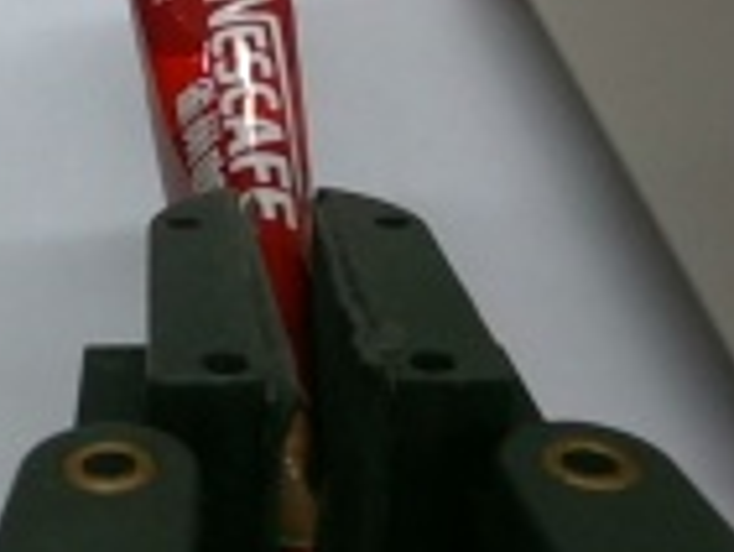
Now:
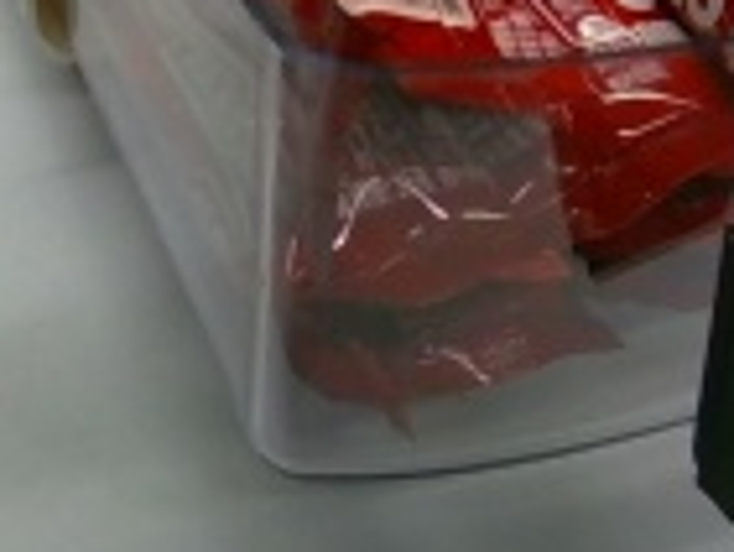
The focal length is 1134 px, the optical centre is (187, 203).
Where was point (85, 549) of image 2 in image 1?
out of view
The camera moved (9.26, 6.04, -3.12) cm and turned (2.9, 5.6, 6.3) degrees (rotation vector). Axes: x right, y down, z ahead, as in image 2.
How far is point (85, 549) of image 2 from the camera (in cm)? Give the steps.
Match in image 1: out of view, so can't triangulate
Depth by eye: about 14.2 cm
